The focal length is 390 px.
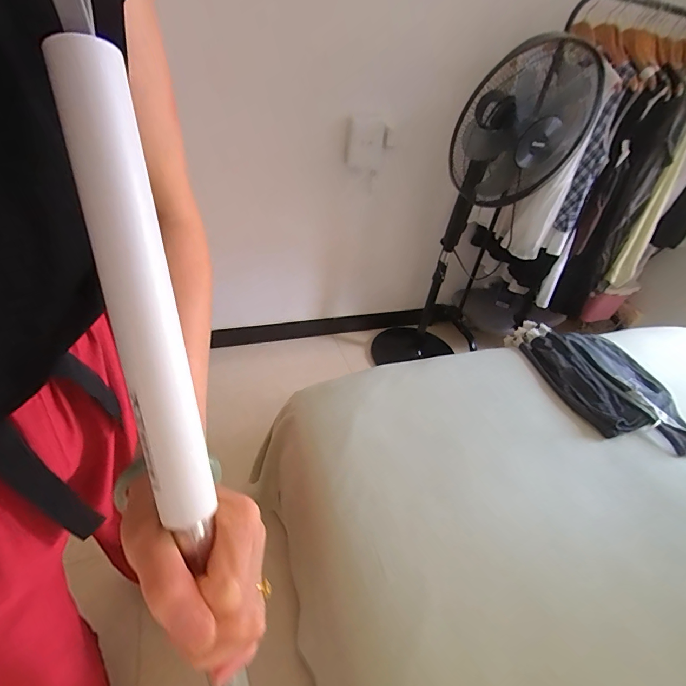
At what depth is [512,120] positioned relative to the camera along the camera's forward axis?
101.6 centimetres

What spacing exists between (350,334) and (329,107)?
34.99 inches

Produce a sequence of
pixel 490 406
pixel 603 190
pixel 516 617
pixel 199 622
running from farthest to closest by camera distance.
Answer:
pixel 603 190 → pixel 490 406 → pixel 516 617 → pixel 199 622

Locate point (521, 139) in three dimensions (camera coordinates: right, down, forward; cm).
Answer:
(46.7, -53.0, 102.3)

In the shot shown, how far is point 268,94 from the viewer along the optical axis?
140.8 cm

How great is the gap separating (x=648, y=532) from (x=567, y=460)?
0.17 m

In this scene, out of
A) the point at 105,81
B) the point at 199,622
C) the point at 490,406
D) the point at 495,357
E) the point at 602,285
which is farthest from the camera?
the point at 602,285

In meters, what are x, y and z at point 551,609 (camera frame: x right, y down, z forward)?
(0.355, 0.456, 0.669)

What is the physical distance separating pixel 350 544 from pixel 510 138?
1065 millimetres

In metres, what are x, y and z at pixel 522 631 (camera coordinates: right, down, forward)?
(0.291, 0.468, 0.635)

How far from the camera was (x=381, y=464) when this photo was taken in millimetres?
776

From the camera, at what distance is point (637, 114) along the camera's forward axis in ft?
3.74

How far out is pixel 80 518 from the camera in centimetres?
42.9

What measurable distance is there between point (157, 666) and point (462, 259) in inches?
59.96

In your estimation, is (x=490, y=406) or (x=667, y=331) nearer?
(x=490, y=406)

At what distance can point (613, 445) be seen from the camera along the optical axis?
2.953 ft

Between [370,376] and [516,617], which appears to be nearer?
[516,617]

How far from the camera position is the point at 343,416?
2.907 feet

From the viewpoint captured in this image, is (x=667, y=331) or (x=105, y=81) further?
(x=667, y=331)

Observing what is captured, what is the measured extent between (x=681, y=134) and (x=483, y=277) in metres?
0.79

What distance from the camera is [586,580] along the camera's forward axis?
0.70m

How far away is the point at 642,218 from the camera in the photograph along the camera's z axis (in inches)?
51.34

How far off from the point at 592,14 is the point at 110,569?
1958 mm
